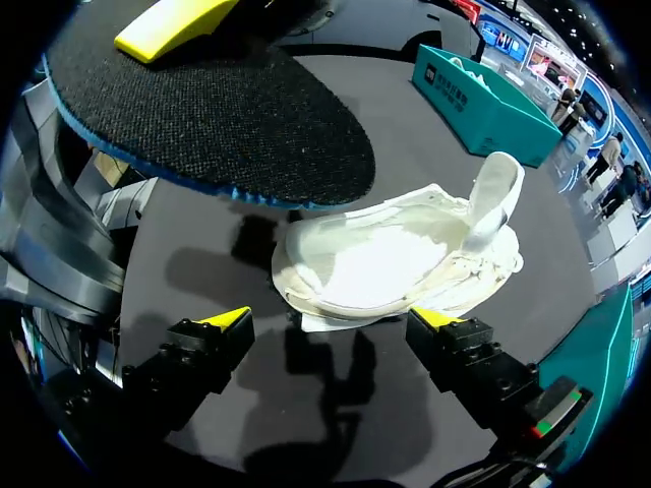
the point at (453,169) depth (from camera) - 0.323 metres
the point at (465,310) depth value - 0.192 metres
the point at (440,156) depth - 0.338 metres
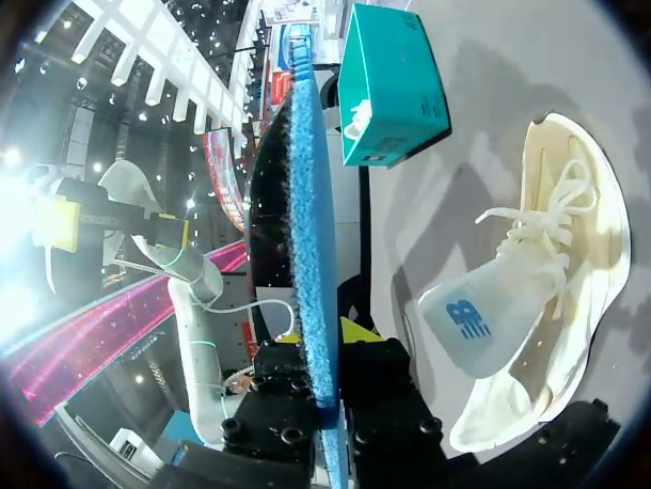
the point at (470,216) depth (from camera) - 0.286 metres
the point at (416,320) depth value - 0.491 metres
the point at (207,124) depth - 5.684 metres
